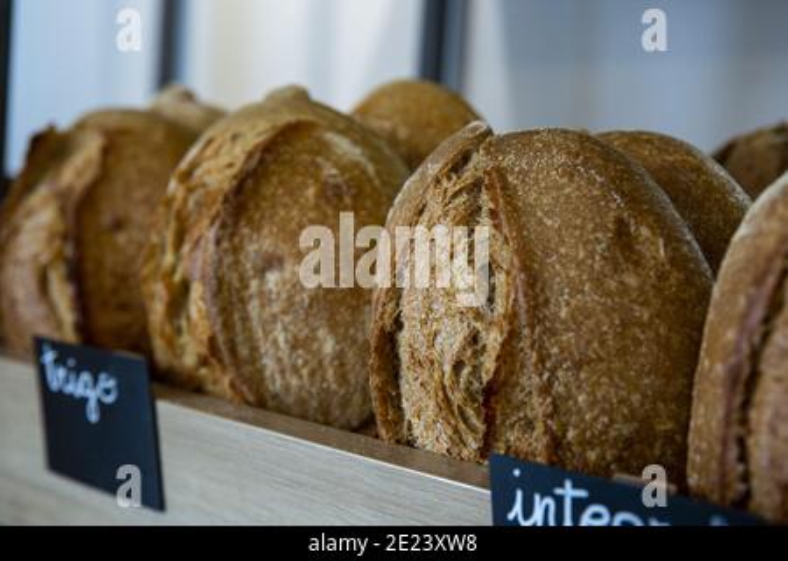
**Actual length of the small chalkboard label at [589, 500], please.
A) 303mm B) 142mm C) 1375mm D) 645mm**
B) 142mm

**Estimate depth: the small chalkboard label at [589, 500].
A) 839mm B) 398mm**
A) 839mm

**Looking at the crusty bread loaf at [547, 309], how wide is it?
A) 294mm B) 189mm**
B) 189mm

